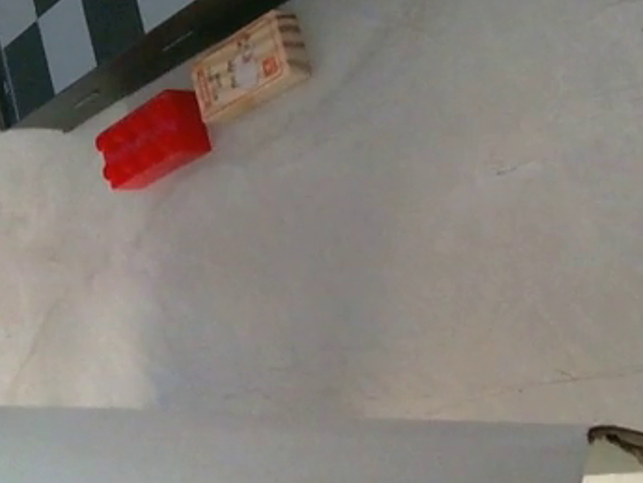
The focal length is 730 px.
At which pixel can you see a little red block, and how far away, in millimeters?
[153,140], 369 millimeters

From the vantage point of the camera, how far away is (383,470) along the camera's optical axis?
9.4cm

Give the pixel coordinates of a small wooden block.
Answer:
(252, 66)

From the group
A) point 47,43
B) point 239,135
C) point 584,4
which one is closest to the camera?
point 584,4

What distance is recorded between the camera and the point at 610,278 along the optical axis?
25.3 cm

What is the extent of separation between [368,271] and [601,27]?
0.431 feet

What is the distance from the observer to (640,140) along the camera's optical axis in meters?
0.24

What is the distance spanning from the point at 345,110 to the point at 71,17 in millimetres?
150

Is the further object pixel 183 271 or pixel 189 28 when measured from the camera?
pixel 183 271

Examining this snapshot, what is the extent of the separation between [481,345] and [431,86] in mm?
103

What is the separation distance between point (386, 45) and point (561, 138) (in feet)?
0.27

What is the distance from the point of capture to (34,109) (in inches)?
15.64

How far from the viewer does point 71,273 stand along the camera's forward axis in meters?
0.47

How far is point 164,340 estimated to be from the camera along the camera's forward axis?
16.35 inches

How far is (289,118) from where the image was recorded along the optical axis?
1.113ft

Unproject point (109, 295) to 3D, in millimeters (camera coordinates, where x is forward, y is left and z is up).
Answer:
(446, 129, -33)

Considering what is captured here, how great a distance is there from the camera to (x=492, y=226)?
27.9 centimetres

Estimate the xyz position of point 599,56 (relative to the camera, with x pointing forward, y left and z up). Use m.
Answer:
(0.250, -0.093, 0.061)

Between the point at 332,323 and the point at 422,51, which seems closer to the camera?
the point at 422,51
